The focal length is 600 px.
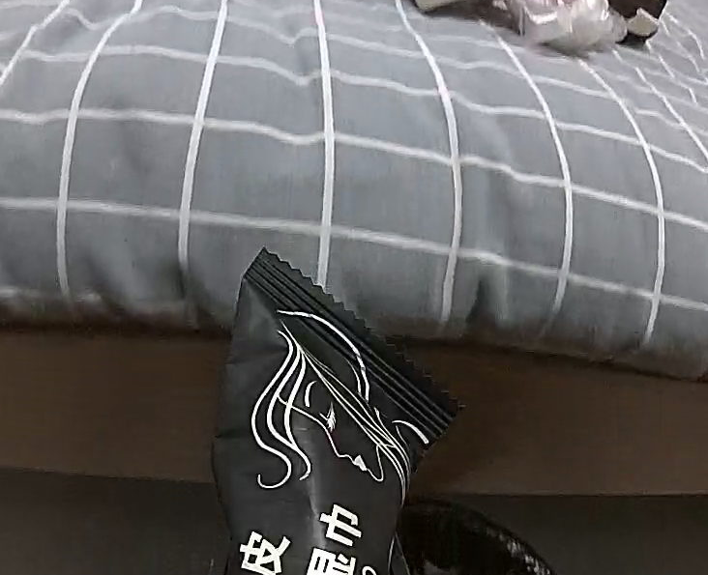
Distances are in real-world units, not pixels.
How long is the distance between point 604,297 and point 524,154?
0.217ft

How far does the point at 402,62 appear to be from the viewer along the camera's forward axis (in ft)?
0.837

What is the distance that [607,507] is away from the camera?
0.699 m

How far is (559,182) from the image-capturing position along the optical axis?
0.758 feet

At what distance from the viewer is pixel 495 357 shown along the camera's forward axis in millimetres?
284

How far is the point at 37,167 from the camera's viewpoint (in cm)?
20.0

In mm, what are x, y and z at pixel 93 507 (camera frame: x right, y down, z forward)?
(-291, 238, 585)

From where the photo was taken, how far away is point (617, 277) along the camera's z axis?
232 mm

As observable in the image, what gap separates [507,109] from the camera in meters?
0.247

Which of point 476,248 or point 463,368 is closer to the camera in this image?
point 476,248

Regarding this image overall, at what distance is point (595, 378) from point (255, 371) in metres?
0.242

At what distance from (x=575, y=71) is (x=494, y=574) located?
35.1 cm

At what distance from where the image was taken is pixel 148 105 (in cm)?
21.1

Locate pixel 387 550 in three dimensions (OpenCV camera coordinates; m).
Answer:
(0.006, 0.045, 0.096)

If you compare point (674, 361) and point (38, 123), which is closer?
point (38, 123)

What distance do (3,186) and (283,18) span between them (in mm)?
150

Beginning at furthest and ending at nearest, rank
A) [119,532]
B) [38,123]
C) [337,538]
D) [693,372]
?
[119,532]
[693,372]
[38,123]
[337,538]
